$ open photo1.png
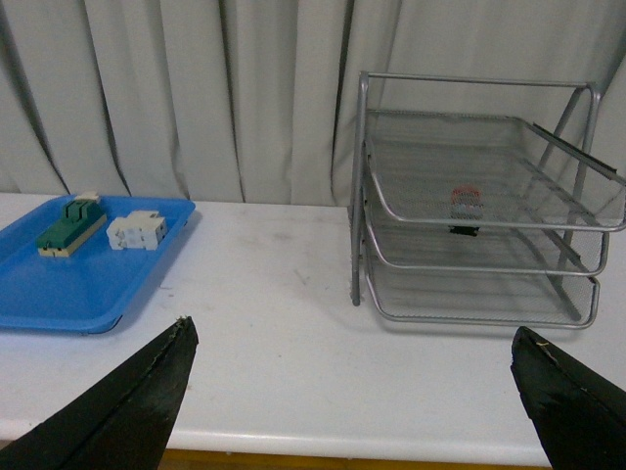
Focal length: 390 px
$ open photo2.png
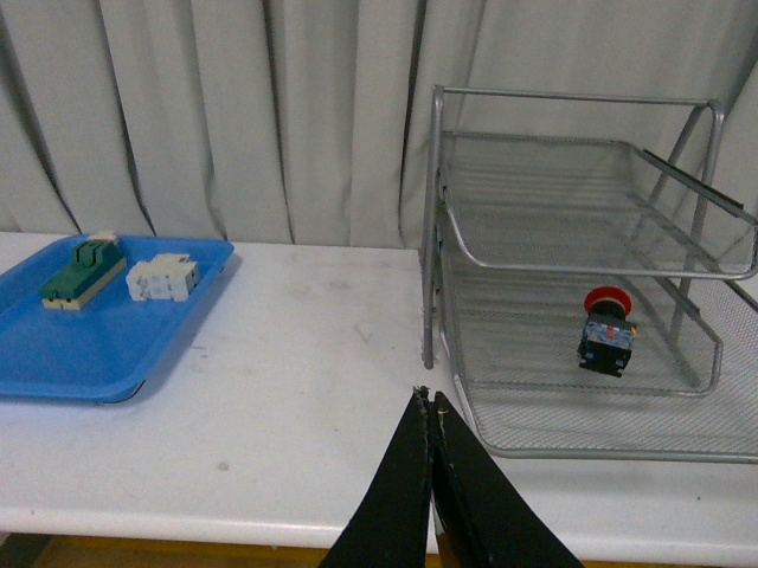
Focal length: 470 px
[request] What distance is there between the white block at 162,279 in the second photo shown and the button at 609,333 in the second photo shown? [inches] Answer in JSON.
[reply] {"result_in": 19.6}
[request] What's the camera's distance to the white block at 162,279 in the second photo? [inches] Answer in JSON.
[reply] {"result_in": 22.9}
